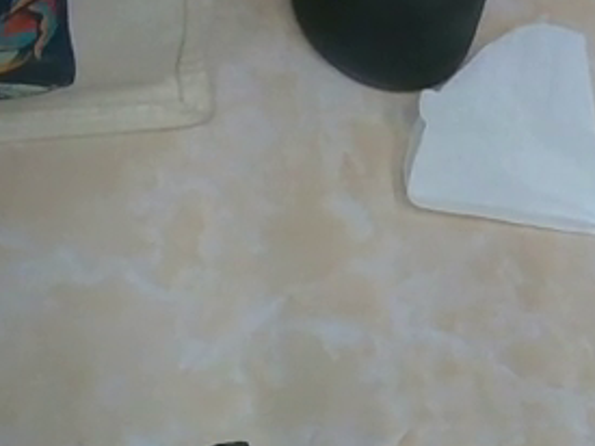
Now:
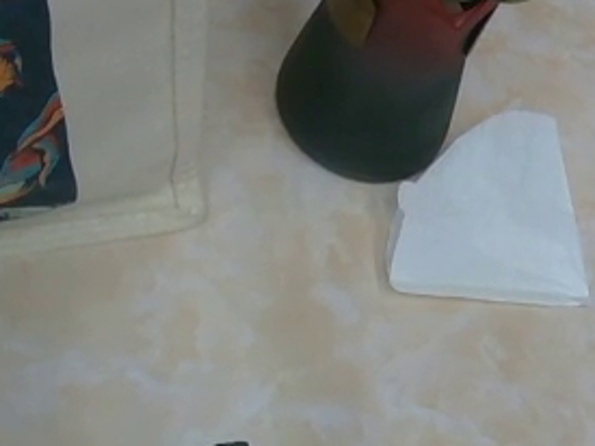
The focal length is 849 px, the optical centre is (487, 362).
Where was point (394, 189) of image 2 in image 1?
[415, 98]
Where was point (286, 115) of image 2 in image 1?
[301, 13]
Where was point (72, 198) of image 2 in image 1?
[69, 79]
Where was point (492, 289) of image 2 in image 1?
[513, 210]
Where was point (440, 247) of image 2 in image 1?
[461, 163]
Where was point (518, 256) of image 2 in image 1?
[541, 178]
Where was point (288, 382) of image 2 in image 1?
[297, 295]
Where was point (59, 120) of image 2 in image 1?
out of view
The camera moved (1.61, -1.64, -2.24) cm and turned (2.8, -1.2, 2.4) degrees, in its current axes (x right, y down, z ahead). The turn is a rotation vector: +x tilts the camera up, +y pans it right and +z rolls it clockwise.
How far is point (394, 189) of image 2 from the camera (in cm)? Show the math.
Match in image 1: (415, 98)
Lens distortion: small
With the camera's turn undone = (415, 98) rotated by (-2.8, 1.2, -2.4) degrees = (424, 146)
Disparity in y = 146 − 189 = -43 px
Pixels from centre = 146 − 362 = -216 px
Depth = (focal length × move down − pixels from centre × move ahead) / disparity = (849 × (-1.64) − (-216) × (-2.24)) / (-43) = (-1392.36 − 483.84) / (-43) = -1876.2 / (-43) = 43.6 cm
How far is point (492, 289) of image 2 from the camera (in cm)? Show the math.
Match in image 1: (513, 210)
Lens distortion: small
With the camera's turn undone = (513, 210) rotated by (-2.8, 1.2, -2.4) degrees = (525, 251)
Disparity in y = 251 − 289 = -38 px
Pixels from centre = 251 − 362 = -111 px
Depth = (focal length × move down − pixels from centre × move ahead) / disparity = (849 × (-1.64) − (-111) × (-2.24)) / (-38) = (-1392.36 − 248.64) / (-38) = -1641 / (-38) = 43.2 cm
